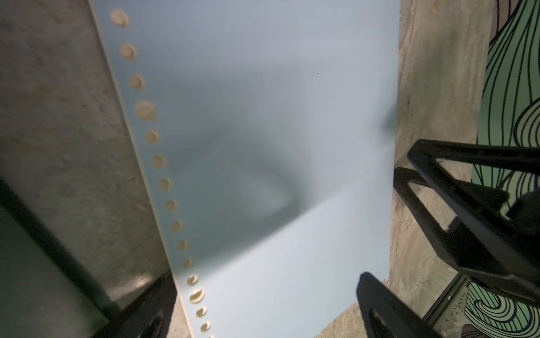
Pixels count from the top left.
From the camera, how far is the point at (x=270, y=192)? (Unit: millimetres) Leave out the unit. 114
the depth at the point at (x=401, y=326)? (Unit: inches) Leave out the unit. 2.5
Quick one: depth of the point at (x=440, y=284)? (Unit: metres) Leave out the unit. 0.307
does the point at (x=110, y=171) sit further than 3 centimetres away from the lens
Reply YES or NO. YES
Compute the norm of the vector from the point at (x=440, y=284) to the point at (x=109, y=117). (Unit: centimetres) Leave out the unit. 45.8
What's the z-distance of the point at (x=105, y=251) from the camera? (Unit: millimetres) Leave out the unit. 82
